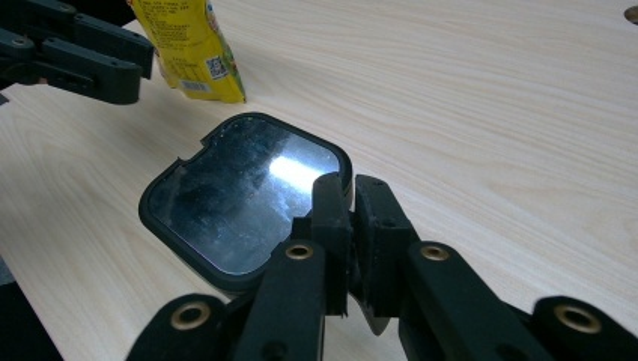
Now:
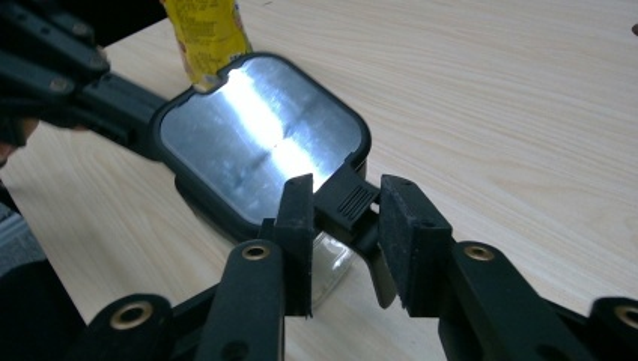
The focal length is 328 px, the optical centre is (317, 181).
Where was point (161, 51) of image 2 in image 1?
hidden
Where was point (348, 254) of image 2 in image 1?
hidden
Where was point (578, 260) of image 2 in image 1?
[577, 269]
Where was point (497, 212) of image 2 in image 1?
[492, 220]
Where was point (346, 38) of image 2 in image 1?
[330, 33]
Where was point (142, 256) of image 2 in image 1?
[122, 282]
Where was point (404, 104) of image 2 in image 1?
[392, 104]
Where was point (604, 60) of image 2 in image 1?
[596, 49]
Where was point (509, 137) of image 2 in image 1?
[502, 136]
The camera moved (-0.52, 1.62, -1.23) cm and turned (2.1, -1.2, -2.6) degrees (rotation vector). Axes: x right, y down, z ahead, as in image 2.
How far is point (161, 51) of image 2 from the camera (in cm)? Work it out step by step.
Match in image 1: hidden, so can't triangulate
Estimated depth ≈ 41.2 cm
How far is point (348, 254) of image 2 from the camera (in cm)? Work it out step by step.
Match in image 1: hidden, so can't triangulate
Estimated depth ≈ 20.7 cm
